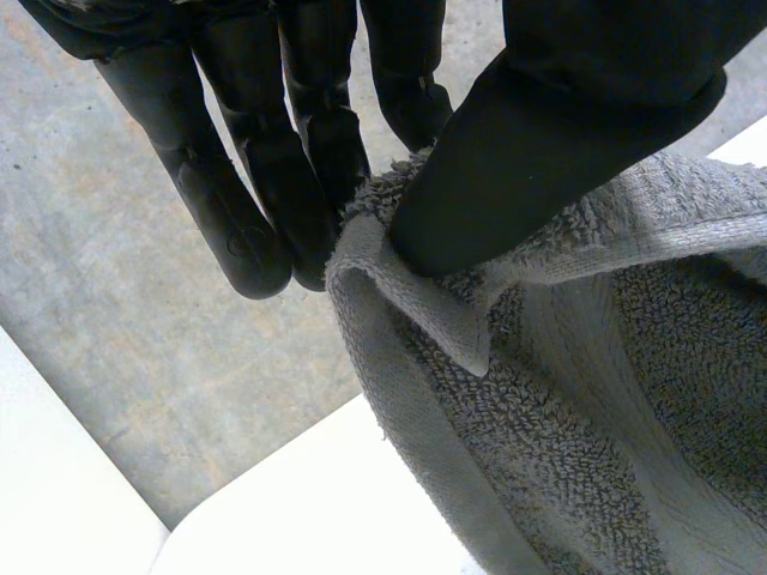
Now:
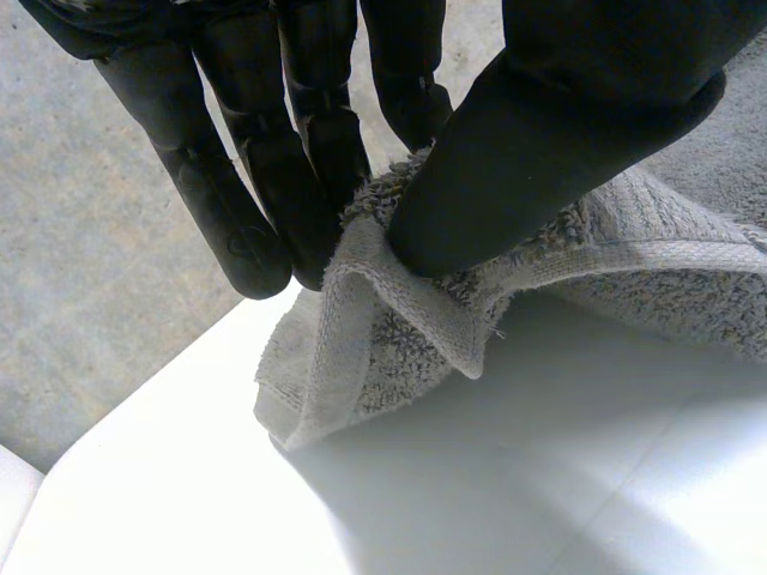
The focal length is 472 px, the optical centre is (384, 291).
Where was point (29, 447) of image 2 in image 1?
[162, 502]
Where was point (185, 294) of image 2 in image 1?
[309, 381]
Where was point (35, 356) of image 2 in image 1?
[178, 422]
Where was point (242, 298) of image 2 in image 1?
[360, 391]
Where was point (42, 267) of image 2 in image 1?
[196, 346]
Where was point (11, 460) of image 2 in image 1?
[147, 513]
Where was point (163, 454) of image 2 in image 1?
[266, 556]
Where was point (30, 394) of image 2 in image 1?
[170, 455]
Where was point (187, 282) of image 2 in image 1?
[312, 370]
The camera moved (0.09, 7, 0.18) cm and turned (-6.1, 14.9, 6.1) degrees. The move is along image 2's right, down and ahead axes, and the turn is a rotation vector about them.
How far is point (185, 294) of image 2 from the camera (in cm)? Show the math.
Match in image 1: (309, 381)
Lens distortion: small
Corrected for the turn = (309, 381) rotated by (6.1, -14.9, -6.1) degrees = (185, 349)
Shift in y = 349 − 294 = 55 px
Pixels from centre = 349 − 291 = 58 px
Depth = (focal length × move down − pixels from centre × move ahead) / shift = (472 × 7 − 58 × 0.18) / 55 = (3304 − 10.44) / 55 = 3293.56 / 55 = 59.9 cm
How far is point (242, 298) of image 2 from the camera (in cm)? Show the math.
Match in image 1: (360, 391)
Lens distortion: small
Corrected for the turn = (360, 391) rotated by (6.1, -14.9, -6.1) degrees = (243, 351)
Shift in y = 351 − 298 = 53 px
Pixels from centre = 351 − 291 = 60 px
Depth = (focal length × move down − pixels from centre × move ahead) / shift = (472 × 7 − 60 × 0.18) / 53 = (3304 − 10.8) / 53 = 3293.2 / 53 = 62.1 cm
